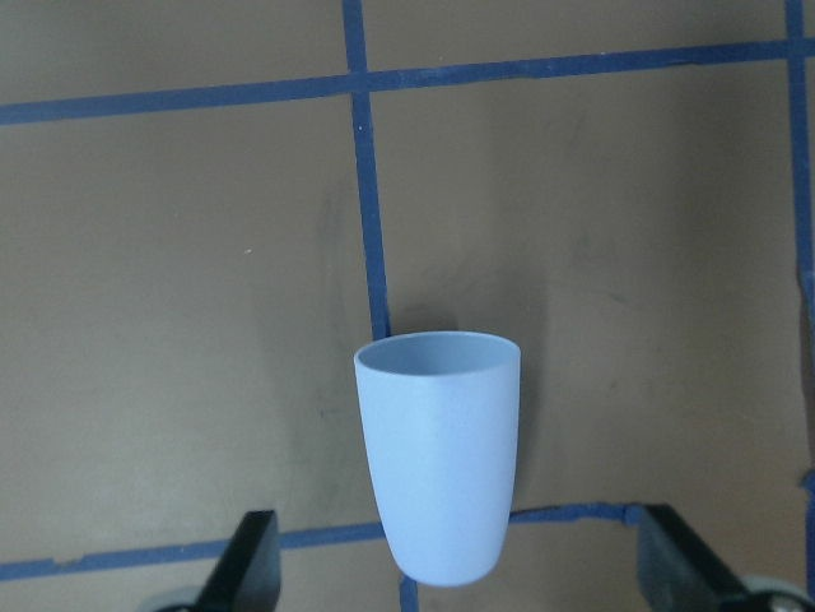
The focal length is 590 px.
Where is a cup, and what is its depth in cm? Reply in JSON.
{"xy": [437, 392], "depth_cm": 24.3}
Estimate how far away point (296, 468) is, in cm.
31.9
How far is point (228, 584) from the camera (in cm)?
11.2
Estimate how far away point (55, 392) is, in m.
0.31
